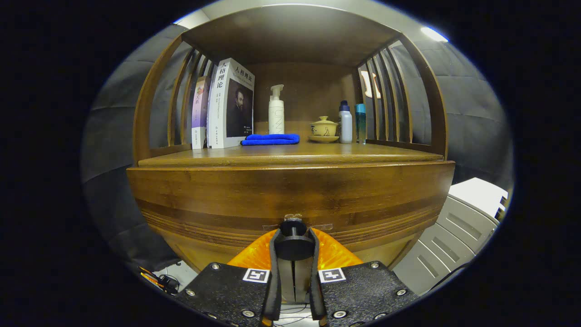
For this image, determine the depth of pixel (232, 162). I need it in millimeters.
149mm

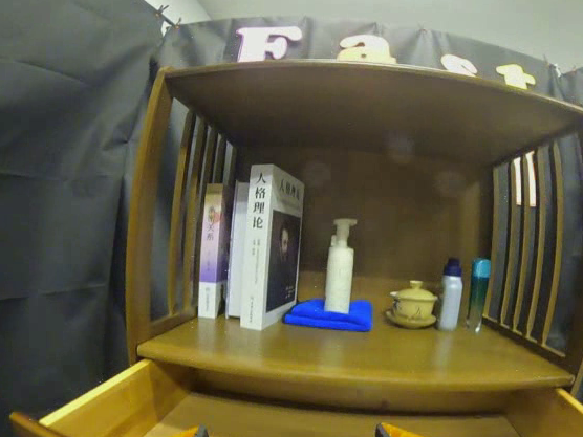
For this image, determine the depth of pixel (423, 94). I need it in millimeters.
387mm

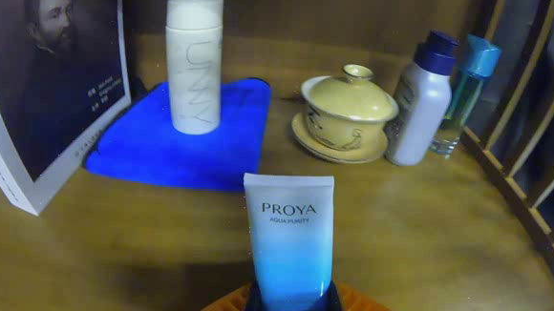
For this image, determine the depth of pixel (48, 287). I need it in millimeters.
137mm

